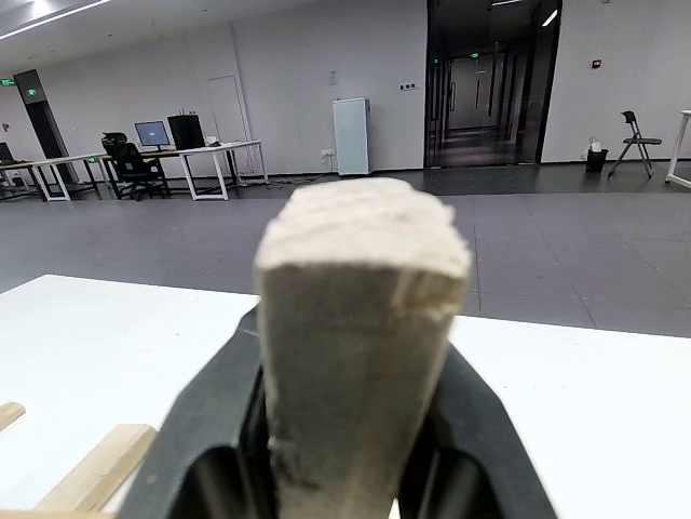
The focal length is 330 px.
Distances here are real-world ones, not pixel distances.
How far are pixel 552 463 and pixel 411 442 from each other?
0.777 feet

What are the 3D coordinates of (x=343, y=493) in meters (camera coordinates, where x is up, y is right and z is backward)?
(-0.042, 0.000, -0.064)

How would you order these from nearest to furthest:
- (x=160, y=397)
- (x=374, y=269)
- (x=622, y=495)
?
(x=374, y=269) → (x=622, y=495) → (x=160, y=397)

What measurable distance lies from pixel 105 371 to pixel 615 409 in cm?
50.6

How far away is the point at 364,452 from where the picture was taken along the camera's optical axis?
0.061m

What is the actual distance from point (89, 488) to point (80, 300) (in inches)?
16.41

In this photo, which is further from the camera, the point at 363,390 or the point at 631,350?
the point at 631,350

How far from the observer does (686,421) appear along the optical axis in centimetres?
24.2

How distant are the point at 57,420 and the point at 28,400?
65 millimetres

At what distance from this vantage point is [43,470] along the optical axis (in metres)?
0.265

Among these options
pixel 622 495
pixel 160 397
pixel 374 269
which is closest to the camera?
pixel 374 269

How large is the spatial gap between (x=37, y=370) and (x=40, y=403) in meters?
0.080

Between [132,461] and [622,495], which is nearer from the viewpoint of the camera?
[622,495]

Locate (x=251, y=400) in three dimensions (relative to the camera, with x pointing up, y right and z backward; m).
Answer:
(-0.023, -0.017, -0.061)

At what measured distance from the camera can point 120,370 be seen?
0.375 metres

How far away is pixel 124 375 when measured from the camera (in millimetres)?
367

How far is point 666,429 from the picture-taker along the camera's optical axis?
23.9 cm

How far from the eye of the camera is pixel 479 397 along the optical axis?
63 mm

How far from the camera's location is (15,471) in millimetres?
265

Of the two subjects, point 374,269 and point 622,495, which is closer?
point 374,269

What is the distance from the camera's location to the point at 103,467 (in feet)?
0.855

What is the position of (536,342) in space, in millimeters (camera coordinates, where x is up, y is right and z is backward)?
(-66, 199, -339)

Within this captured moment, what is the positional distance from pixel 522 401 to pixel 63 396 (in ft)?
1.490
